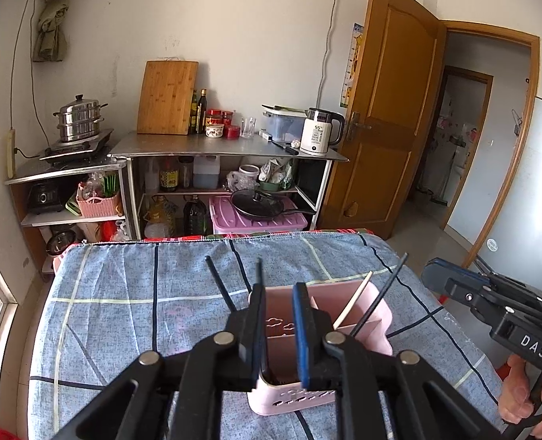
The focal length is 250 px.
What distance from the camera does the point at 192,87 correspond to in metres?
1.170

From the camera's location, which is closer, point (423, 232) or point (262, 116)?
point (262, 116)

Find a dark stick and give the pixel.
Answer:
[258,271]

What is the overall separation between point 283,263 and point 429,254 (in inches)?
80.96

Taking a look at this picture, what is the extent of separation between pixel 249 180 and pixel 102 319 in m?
1.250

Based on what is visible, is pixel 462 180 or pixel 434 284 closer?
pixel 434 284

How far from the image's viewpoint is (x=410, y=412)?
41 mm

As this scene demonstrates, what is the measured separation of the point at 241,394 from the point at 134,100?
148.0 centimetres

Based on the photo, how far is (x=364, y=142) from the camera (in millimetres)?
1384

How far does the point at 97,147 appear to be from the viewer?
0.856 metres

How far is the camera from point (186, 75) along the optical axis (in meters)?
1.134

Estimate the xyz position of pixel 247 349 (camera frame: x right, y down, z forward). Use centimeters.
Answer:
(-0.8, 4.4, 7.4)

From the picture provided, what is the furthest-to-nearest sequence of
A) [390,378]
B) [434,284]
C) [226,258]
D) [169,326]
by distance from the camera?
[226,258] → [169,326] → [434,284] → [390,378]

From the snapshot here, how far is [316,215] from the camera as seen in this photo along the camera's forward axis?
1.426 meters

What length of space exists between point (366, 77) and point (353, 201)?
84.2 centimetres

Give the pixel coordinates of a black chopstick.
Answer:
(384, 292)

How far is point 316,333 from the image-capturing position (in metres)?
0.080

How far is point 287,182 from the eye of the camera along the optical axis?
1579 millimetres

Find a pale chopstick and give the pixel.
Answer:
(355,297)

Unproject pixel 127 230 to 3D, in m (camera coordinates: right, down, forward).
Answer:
(-0.766, 0.053, 1.144)
